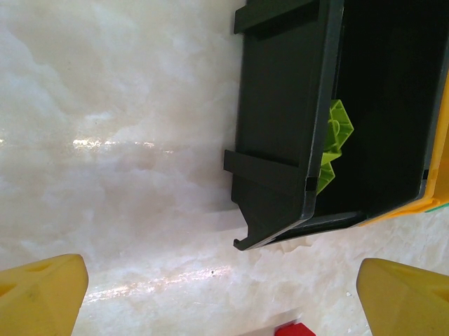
The in-plane displacement between the gripper axis and the black container near (374, 55) amounts to 4.7 in to the right and 2.3 in up.
The along-axis distance from the fingertips to the black container near (374, 55) works out to 6.3 in.
